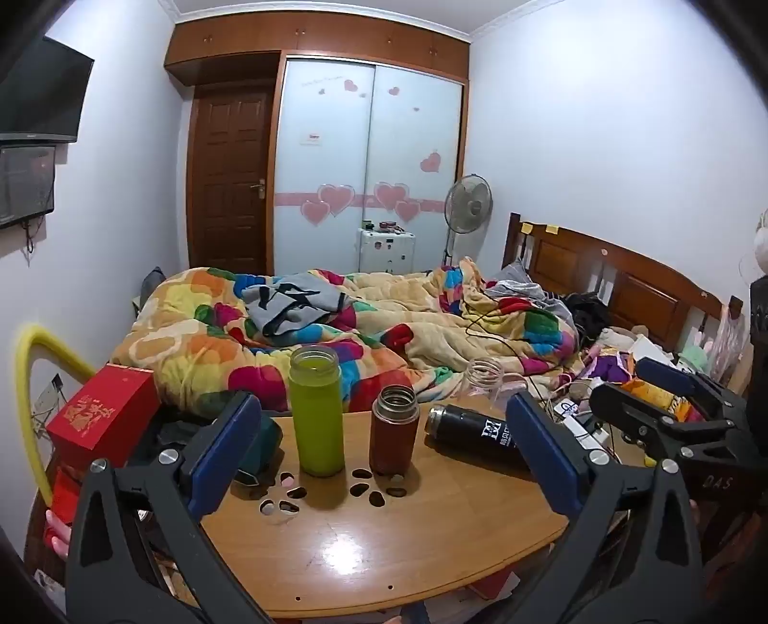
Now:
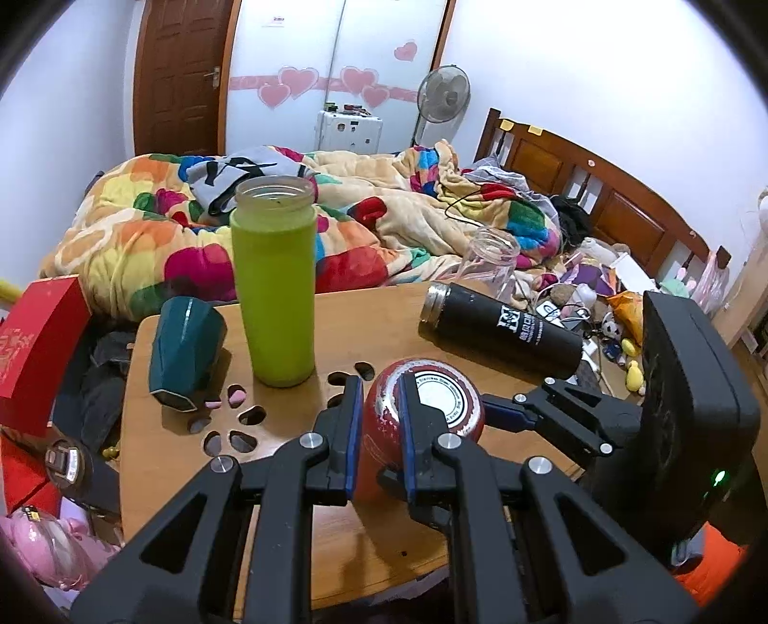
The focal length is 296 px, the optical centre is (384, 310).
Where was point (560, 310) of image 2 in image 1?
[578, 405]
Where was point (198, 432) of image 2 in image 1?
[256, 499]
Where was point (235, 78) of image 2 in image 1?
[280, 194]
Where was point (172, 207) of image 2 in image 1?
[230, 322]
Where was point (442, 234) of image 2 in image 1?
[463, 352]
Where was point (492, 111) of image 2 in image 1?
[513, 215]
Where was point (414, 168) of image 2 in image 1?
[442, 288]
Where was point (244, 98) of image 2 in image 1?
[289, 214]
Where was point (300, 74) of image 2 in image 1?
[338, 192]
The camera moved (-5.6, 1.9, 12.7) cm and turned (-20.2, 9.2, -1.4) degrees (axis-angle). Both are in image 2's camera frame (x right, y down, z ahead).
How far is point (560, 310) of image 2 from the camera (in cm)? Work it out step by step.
Match in image 1: (578, 405)
Lens distortion: too large to triangulate
Estimated depth ~ 80.2 cm
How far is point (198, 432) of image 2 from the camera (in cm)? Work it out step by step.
Match in image 1: (256, 499)
Lens distortion: too large to triangulate
Estimated depth ~ 20.7 cm
